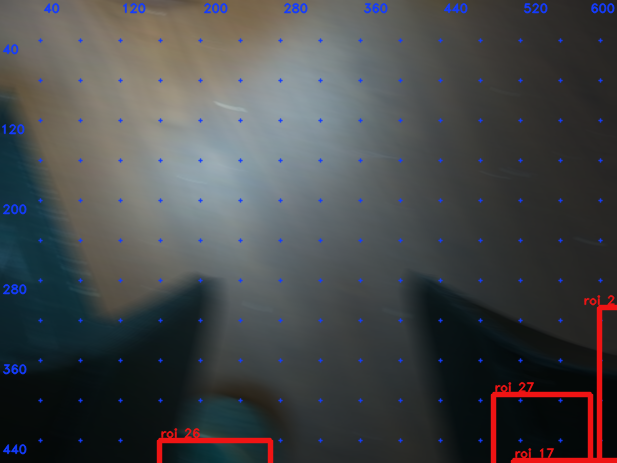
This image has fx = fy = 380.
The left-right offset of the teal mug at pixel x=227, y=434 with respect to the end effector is 7.0 cm to the left.
